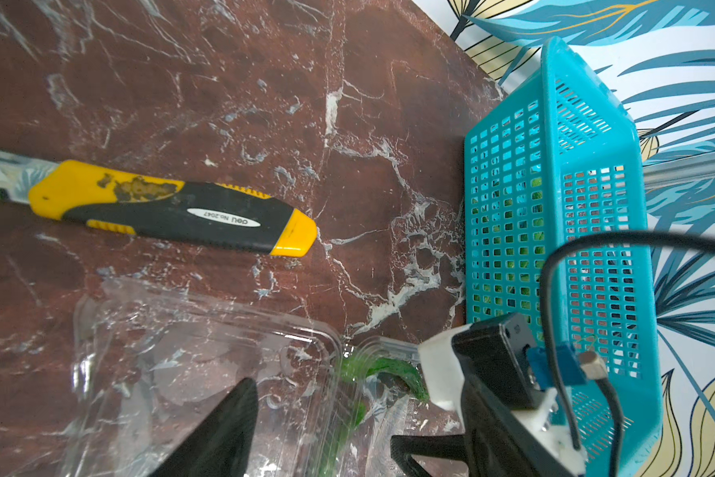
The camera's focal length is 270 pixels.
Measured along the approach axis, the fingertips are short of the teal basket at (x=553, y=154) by 15.4cm.
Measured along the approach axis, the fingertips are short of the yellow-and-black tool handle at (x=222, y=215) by 8.1cm.
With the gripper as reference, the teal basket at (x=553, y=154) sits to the right.
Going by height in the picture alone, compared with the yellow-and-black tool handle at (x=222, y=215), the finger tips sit lower.
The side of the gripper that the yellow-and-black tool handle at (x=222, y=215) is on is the left.
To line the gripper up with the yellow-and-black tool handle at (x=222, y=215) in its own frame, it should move 7.7cm to the left and 2.7cm up.
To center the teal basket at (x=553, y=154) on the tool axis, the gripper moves 15.4cm to the right and 4.4cm up.
